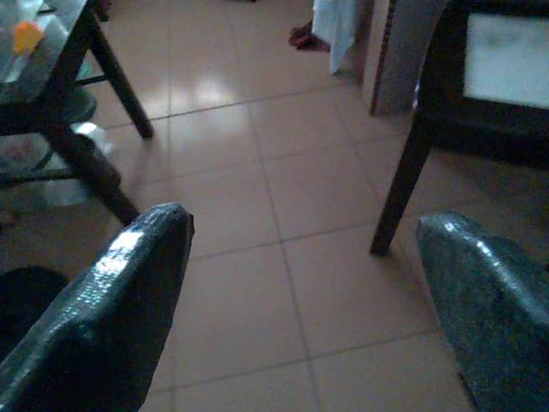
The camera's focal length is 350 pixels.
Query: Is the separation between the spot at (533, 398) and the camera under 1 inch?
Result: no
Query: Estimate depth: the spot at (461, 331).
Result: Roughly 80 millimetres.
